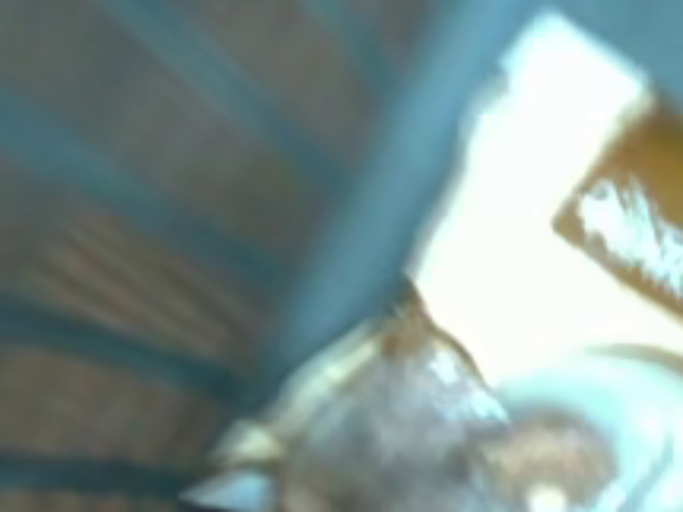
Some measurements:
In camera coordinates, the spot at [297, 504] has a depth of 32.4 centimeters.
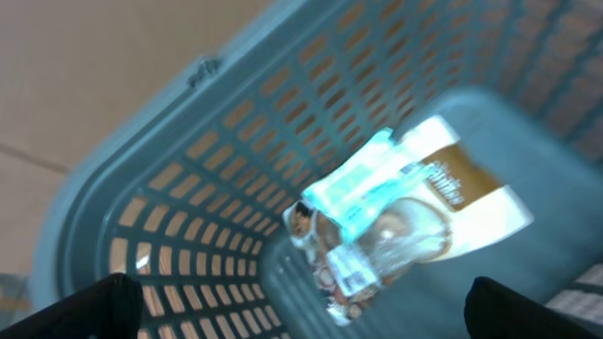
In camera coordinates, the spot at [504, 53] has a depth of 33.9 centimeters.
